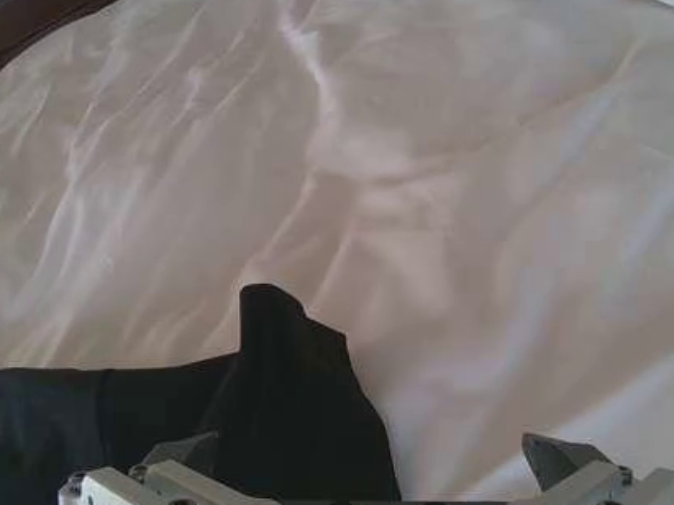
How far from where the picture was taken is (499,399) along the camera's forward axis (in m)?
0.25

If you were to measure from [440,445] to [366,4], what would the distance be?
1.648 ft

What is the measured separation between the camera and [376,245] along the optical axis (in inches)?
14.17

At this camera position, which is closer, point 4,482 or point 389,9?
point 4,482

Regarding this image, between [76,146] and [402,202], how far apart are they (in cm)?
48.1

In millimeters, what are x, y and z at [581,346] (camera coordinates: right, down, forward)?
(95, 37, 245)

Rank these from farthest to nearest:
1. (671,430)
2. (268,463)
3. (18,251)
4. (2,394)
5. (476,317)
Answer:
(18,251)
(2,394)
(476,317)
(268,463)
(671,430)

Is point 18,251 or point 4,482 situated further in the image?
point 18,251

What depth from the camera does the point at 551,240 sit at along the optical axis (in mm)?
292

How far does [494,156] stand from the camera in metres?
0.36

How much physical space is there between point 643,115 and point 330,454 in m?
0.23

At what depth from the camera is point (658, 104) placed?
0.32m

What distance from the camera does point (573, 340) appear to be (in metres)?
0.25

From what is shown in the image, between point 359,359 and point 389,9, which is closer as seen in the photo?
point 359,359

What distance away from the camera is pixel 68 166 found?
0.69m

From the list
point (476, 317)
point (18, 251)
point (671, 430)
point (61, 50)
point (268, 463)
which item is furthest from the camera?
point (61, 50)

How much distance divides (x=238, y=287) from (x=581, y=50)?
0.26 metres

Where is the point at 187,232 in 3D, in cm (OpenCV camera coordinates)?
(-10.7, -1.4, 46.4)

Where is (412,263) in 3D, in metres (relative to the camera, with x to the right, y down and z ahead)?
(0.039, 0.006, 0.332)

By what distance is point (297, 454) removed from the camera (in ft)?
0.84

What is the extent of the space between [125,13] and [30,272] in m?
0.84

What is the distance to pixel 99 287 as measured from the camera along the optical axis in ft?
1.50

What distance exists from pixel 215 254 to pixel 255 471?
0.21 meters
